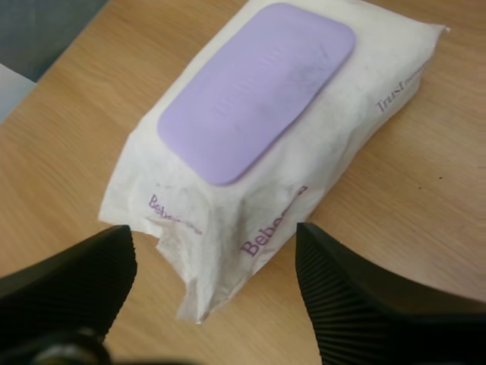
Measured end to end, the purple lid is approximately 113 mm.
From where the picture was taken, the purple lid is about 158 mm away.
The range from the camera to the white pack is 150 mm.
